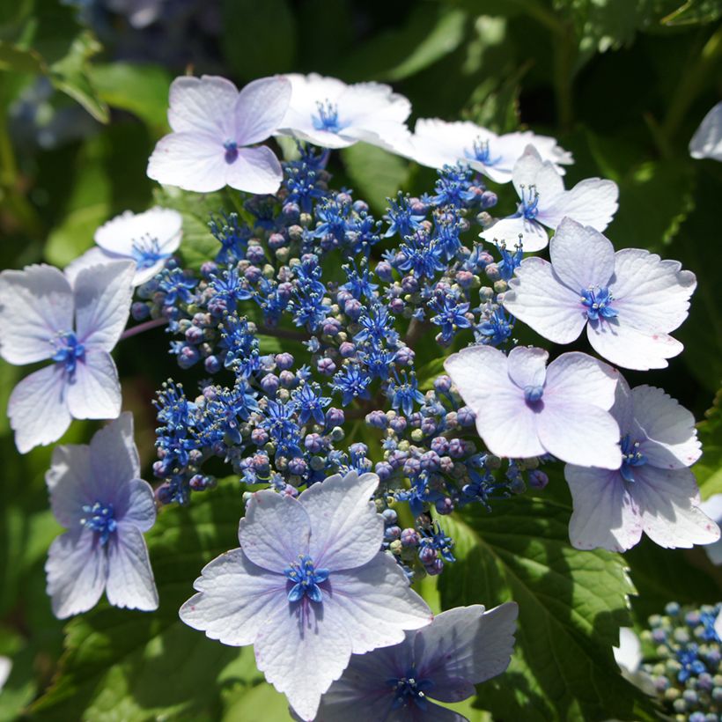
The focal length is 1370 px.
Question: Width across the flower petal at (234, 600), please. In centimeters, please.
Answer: ~1.9 centimetres.

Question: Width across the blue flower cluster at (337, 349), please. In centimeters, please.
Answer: ~7.3 centimetres.

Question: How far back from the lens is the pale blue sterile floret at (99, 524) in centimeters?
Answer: ~26.7 centimetres.

